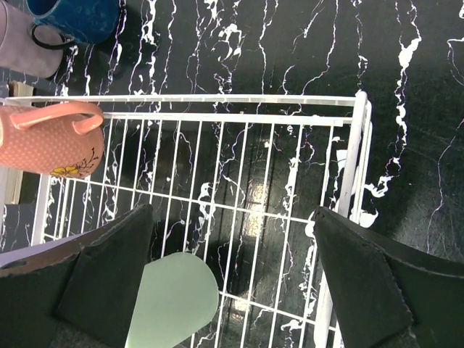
distance gripper fingertips→the light green plastic tumbler?
(a) 12.3 cm
(b) 35.7 cm
(c) 7.2 cm
(d) 21.0 cm
-> (a)
distance gripper fingertips→the terracotta cup located at column 54, row 141?
(a) 24.9 cm
(b) 7.1 cm
(c) 13.3 cm
(d) 46.6 cm
-> (a)
distance gripper fingertips→the dark blue cup located at column 85, row 21?
(a) 38.2 cm
(b) 76.0 cm
(c) 301.2 cm
(d) 151.3 cm
-> (a)
